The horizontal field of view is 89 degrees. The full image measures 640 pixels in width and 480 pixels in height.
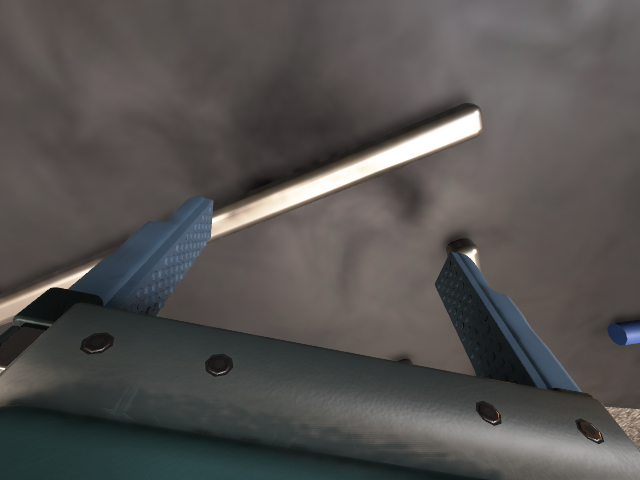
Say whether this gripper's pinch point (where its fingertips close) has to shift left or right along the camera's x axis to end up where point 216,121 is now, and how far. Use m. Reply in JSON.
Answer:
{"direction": "left", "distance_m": 0.054}

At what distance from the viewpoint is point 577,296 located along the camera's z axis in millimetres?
224

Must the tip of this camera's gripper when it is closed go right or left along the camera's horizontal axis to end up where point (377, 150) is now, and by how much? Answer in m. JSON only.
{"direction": "right", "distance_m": 0.022}

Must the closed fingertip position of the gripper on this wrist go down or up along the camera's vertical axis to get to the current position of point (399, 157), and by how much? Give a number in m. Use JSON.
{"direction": "up", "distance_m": 0.041}

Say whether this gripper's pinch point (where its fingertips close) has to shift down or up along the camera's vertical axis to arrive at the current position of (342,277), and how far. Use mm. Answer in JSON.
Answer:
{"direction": "down", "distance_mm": 22}

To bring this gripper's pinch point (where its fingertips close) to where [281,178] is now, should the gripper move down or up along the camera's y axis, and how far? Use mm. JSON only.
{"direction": "up", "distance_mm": 33}

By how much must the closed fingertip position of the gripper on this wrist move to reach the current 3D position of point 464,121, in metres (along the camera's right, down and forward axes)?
(0.060, -0.055, -0.007)

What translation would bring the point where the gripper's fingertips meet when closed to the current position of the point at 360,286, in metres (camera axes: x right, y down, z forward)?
(0.021, 0.028, 0.056)

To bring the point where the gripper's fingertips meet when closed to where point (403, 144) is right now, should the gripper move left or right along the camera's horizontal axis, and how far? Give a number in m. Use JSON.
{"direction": "right", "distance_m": 0.034}

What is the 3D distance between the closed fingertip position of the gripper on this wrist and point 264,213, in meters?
0.038

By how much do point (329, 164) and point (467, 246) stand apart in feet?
0.305

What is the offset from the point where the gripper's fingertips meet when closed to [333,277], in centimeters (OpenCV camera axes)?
(0.4, 2.2, 5.2)

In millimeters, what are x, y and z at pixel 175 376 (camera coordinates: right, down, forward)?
(-24, 22, 53)

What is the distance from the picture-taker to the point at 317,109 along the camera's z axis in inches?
6.08

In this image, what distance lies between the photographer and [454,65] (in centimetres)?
14.8

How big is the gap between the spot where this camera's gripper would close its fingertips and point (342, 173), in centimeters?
3.4

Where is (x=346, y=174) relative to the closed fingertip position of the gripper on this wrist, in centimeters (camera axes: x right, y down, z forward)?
(0.8, -3.3, 0.3)

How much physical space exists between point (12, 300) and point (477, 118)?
0.261 m

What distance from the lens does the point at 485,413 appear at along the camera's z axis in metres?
0.060
